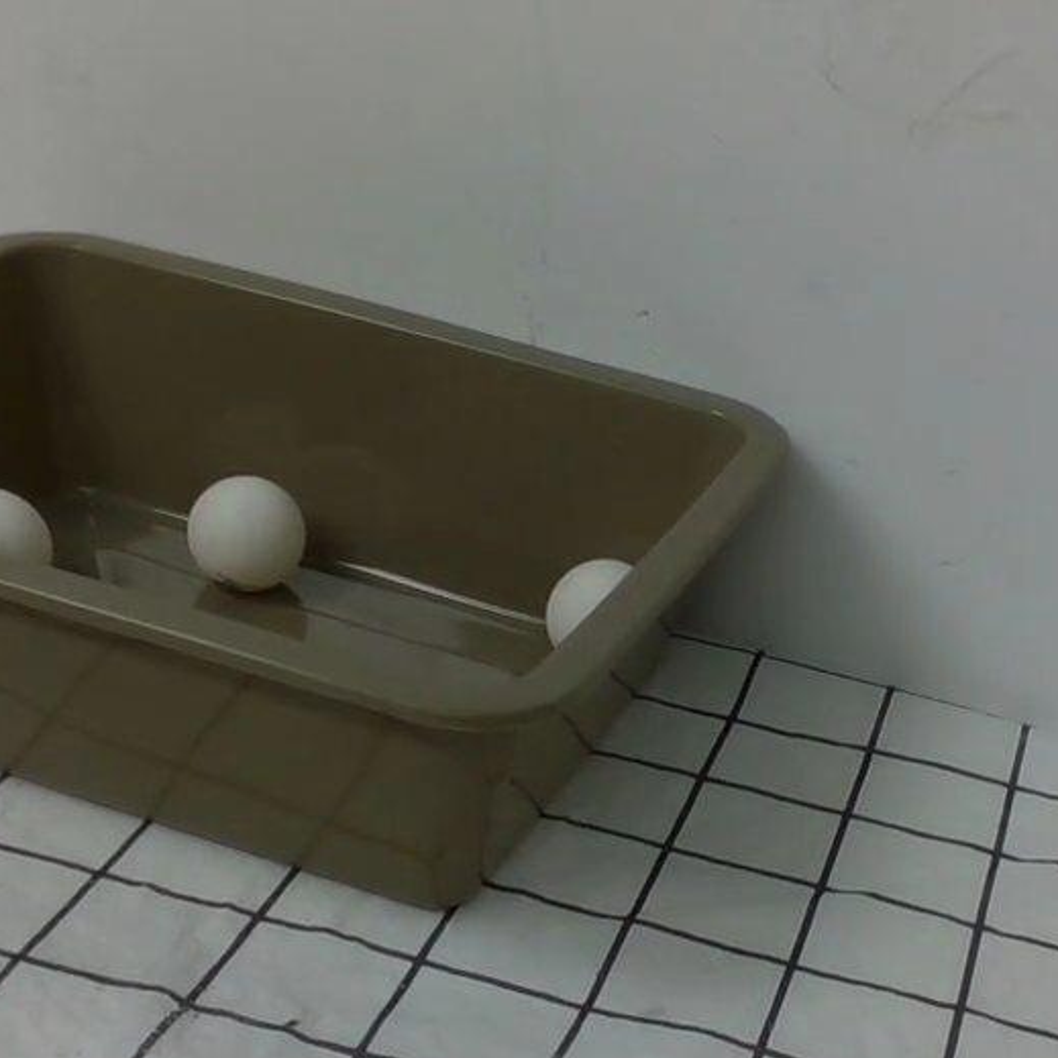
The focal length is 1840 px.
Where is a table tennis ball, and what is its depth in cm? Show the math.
Location: (245, 522)
Edges: (186, 533), (304, 533)
Size in the image = 304 − 186 = 118 px
Real size ≈ 4.0 cm
Distance from the camera = focal length × real size / size in the image = 1840 × 4.0 / 118 = 62.4 cm
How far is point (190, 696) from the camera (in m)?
0.492
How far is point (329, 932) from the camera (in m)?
0.512
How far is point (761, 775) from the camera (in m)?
0.601
